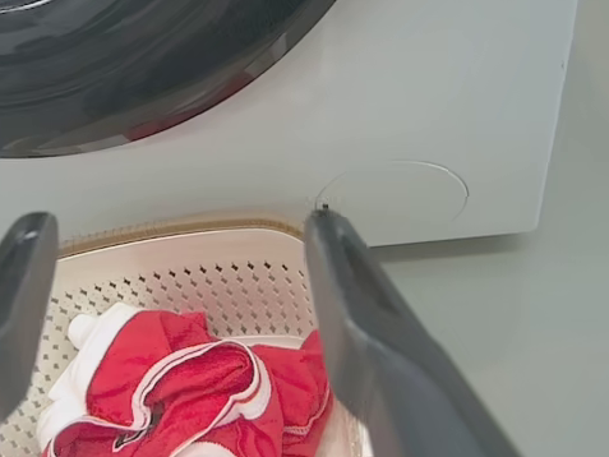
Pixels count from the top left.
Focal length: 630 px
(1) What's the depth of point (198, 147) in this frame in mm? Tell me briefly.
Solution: About 433 mm.
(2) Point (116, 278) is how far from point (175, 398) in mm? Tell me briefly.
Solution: Just about 103 mm.
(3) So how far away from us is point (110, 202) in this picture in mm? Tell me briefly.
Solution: Roughly 474 mm.
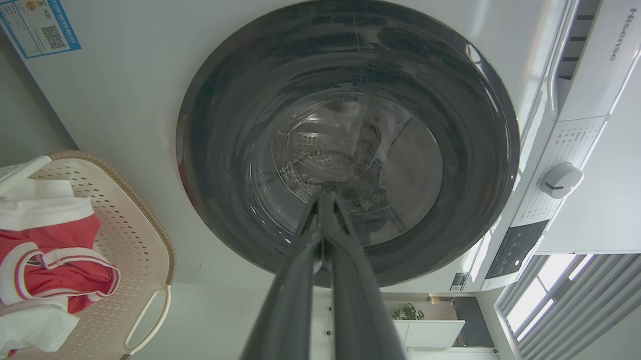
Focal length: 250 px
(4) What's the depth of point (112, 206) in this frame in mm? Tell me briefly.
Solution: About 383 mm.
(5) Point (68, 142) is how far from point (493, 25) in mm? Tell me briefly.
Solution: Just about 663 mm.
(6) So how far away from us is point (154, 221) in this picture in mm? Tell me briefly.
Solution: Roughly 401 mm.
